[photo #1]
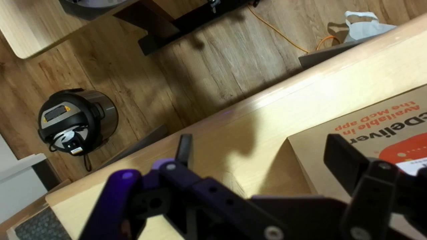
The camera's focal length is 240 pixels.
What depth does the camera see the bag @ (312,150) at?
about 0.39 metres

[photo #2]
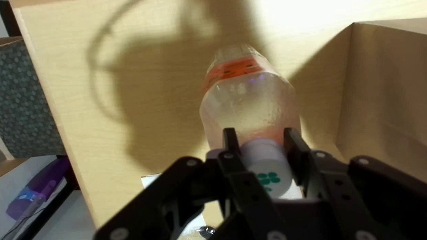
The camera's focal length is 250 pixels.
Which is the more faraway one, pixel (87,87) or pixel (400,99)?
pixel (87,87)

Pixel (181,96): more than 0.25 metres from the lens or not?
yes

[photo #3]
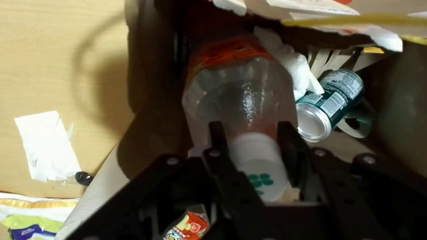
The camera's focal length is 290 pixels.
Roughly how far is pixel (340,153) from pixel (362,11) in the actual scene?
about 0.18 metres

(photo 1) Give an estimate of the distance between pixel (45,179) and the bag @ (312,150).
about 1.44 metres

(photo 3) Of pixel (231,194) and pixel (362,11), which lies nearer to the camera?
pixel (231,194)

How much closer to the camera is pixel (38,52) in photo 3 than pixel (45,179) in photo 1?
0.77 metres

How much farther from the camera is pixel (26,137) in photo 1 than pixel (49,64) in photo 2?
0.91 metres

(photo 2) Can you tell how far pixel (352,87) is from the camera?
about 0.38 metres

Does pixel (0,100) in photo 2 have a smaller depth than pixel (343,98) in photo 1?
no

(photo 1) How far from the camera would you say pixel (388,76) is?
about 0.45 metres

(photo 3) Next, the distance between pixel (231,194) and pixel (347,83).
about 0.34 metres

